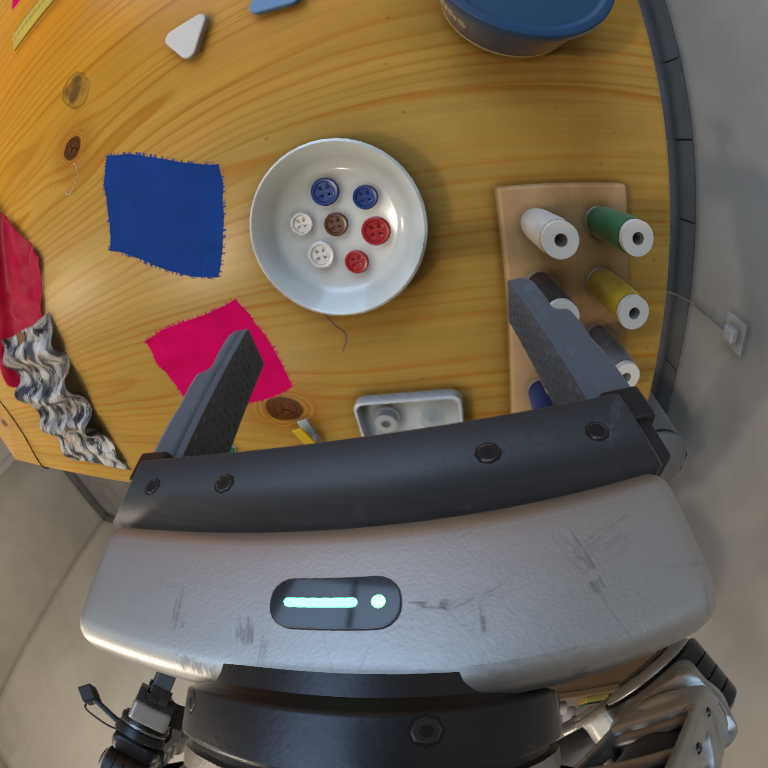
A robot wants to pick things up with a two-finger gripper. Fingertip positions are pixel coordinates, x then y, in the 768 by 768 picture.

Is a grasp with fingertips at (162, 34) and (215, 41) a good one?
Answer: Yes

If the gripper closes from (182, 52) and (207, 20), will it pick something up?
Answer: No

